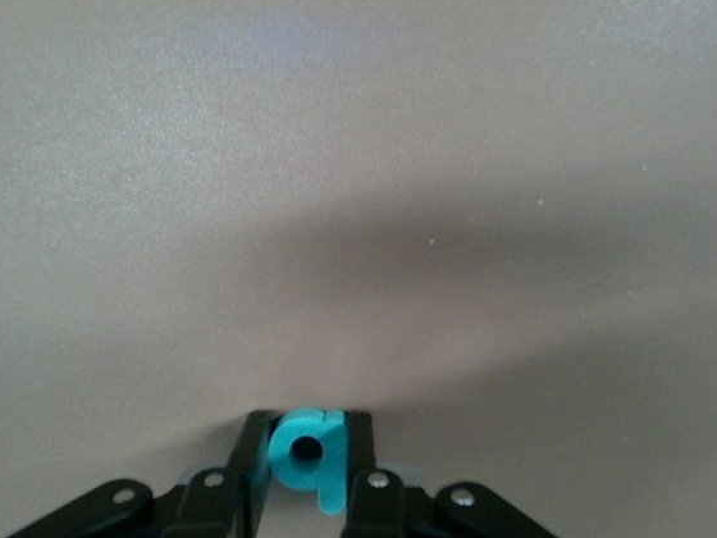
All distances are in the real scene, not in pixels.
The distance from pixel x=155, y=377 to pixel x=26, y=71 is 101mm.
The photo places pixel x=26, y=71 at a depth of 143mm.
From where the picture was taken, pixel x=287, y=445 is about 148mm away.
Pixel x=155, y=377 lies at roughly 157mm from the camera.
A string stretched from pixel x=287, y=445 to pixel x=487, y=117 would measure 114mm.
The z-distance from the camera to pixel x=666, y=269 is 154mm.
